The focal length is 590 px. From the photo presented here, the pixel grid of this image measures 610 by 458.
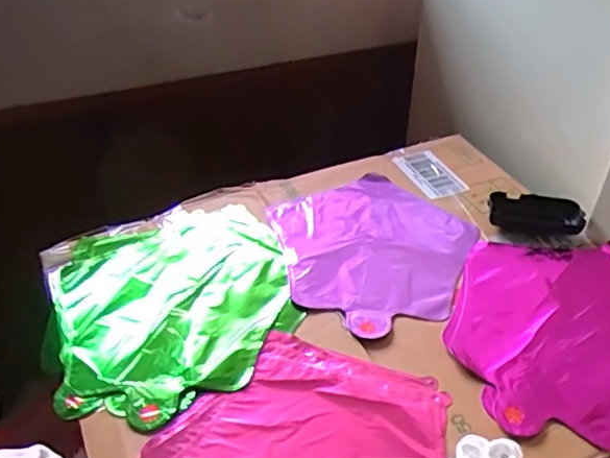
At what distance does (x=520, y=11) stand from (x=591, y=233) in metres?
0.693

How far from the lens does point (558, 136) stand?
1351mm

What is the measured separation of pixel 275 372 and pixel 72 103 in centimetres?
77.8

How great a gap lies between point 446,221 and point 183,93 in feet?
2.084

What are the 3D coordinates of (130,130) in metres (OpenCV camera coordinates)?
(-0.338, -0.191, 1.177)

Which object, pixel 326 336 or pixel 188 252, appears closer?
pixel 326 336

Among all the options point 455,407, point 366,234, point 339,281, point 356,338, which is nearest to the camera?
point 455,407

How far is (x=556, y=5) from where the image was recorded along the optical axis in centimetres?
121.6

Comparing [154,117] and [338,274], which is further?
[154,117]

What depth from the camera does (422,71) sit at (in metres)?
1.191

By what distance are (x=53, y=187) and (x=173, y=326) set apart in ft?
3.099

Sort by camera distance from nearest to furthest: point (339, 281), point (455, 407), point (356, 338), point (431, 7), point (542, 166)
point (455, 407) → point (356, 338) → point (339, 281) → point (431, 7) → point (542, 166)

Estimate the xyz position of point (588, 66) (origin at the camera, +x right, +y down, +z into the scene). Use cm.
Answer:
(62.8, -36.1, 127.1)

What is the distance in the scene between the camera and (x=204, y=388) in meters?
0.536

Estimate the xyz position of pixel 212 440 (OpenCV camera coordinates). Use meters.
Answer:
(-0.077, 0.177, 0.500)

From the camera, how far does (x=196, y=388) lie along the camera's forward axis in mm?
535

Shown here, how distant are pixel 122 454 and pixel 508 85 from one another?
3.658 feet

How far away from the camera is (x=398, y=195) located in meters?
0.777

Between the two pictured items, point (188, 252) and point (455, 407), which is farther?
point (188, 252)

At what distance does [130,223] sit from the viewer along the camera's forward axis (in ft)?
2.411

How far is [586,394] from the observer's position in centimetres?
52.8

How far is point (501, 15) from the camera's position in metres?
1.208

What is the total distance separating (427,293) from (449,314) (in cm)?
3.4
